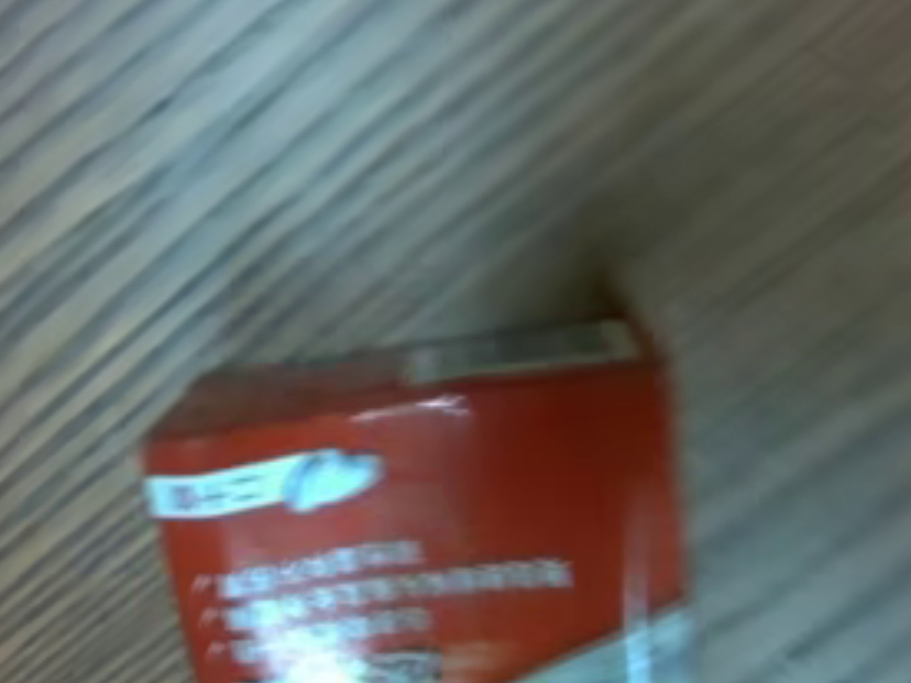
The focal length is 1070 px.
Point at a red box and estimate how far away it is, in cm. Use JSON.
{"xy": [417, 496], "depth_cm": 14.2}
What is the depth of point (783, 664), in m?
0.18
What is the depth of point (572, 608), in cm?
14.4
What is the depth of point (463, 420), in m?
0.14
